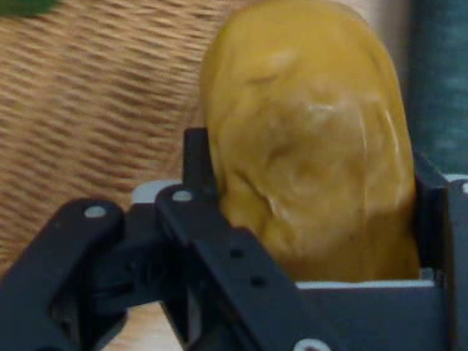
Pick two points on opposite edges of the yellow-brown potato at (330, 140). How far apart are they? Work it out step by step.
Real span ≈ 4.3 cm
Edges: (212, 162), (406, 127)
Span in the image = √((406 − 212)² + (162 − 127)²) = 197 px
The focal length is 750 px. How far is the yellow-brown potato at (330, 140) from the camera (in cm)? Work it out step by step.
Depth = focal length × real span / span in the image = 750 × 4.3 / 197 = 16.4 cm
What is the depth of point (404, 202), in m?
0.156
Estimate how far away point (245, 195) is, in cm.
15.5
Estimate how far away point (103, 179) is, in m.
0.334
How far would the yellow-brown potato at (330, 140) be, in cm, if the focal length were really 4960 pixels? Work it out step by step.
Depth = focal length × real span / span in the image = 4960 × 4.3 / 197 = 108.3 cm
